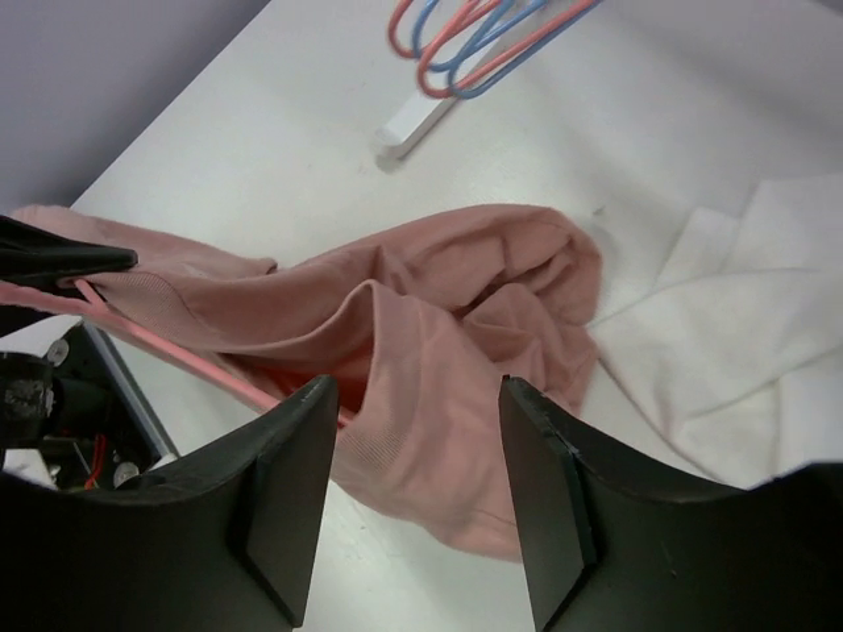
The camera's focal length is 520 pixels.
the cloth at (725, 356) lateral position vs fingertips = 0.225 m right
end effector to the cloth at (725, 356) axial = 0.144 m
